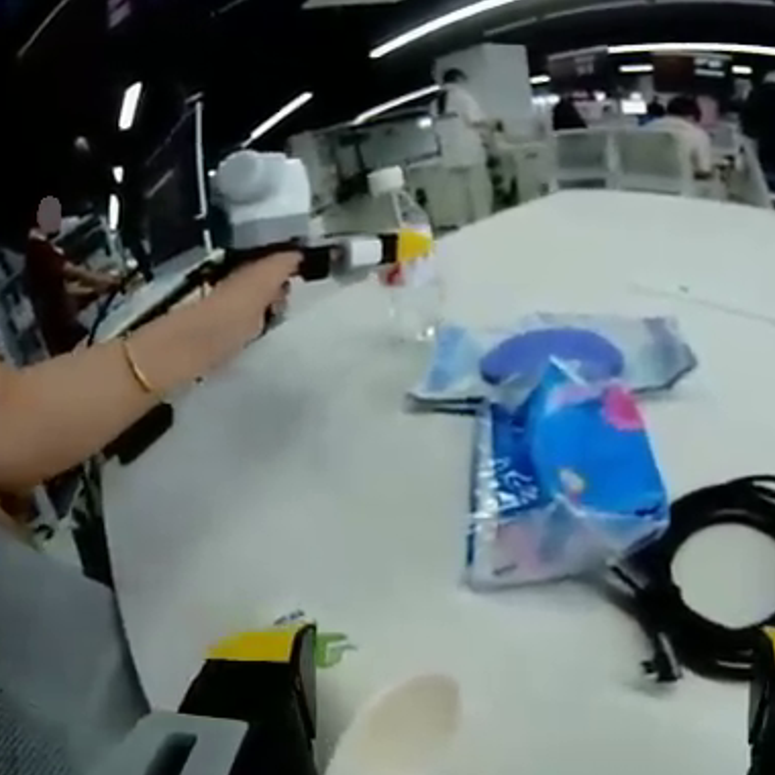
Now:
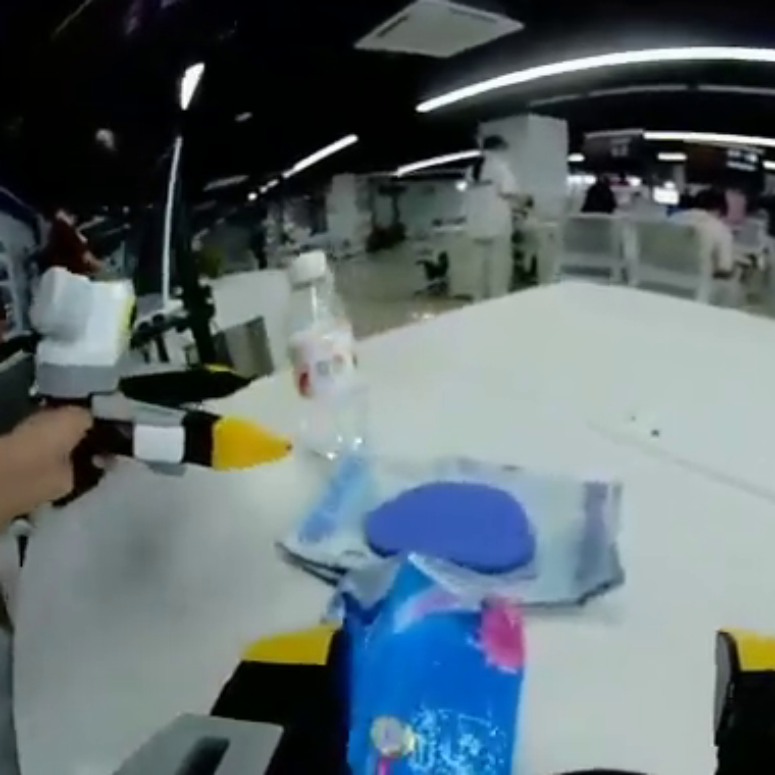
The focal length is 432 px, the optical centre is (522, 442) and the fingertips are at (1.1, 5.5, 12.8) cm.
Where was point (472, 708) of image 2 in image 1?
[622, 454]
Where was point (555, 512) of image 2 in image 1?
[630, 338]
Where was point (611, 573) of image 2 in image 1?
[688, 361]
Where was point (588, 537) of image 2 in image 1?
[661, 347]
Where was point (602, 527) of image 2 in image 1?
[671, 338]
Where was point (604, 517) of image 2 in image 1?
[670, 332]
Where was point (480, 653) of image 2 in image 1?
[611, 424]
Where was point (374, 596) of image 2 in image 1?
[520, 398]
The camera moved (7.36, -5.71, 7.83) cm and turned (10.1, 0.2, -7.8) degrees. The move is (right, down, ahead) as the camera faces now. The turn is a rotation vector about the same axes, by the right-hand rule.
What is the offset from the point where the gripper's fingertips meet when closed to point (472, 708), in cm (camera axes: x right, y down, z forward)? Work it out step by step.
Same point in image 1: (622, 454)
Lens distortion: too large to triangulate
Depth: about 16.0 cm
Right of the camera: about -2.2 cm
Down from the camera: about 11.5 cm
From the fingertips = (right, down, depth) - fingertips = (-2.2, 11.5, 16.0) - (1.1, 5.5, 12.8) = (-3.3, 6.0, 3.2) cm
Is that point where the fingertips would close? no
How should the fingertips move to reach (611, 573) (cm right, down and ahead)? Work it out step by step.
Same point in image 1: (688, 361)
Lens distortion: too large to triangulate
Depth: about 20.7 cm
Right of the camera: about 4.5 cm
Down from the camera: about 6.6 cm
From the fingertips = (right, down, depth) - fingertips = (4.5, 6.6, 20.7) - (1.1, 5.5, 12.8) = (3.4, 1.1, 7.9) cm
Is that point where the fingertips would close? no
